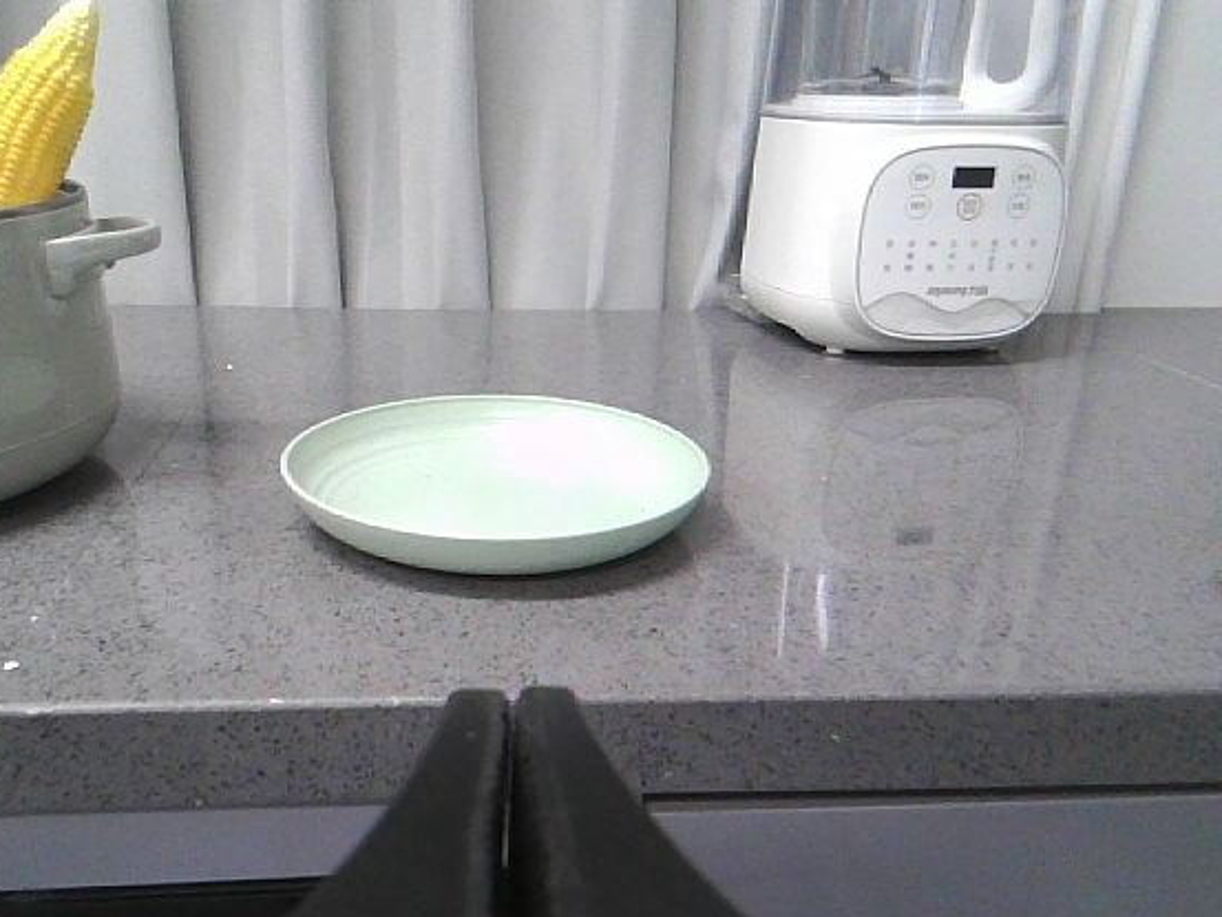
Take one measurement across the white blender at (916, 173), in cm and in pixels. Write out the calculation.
Real size ≈ 21.9 cm
Opposite edges: (753, 162), (1064, 183)
Size in the image = √((1064 - 753)² + (183 - 162)²) = 312 px
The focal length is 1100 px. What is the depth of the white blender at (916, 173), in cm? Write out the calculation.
Depth = focal length × real size / size in the image = 1100 × 21.9 / 312 = 77.2 cm
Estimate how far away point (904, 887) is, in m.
0.424
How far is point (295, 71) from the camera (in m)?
0.883
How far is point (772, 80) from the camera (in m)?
0.907
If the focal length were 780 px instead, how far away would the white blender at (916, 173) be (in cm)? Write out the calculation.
Depth = focal length × real size / size in the image = 780 × 21.9 / 312 = 54.8 cm
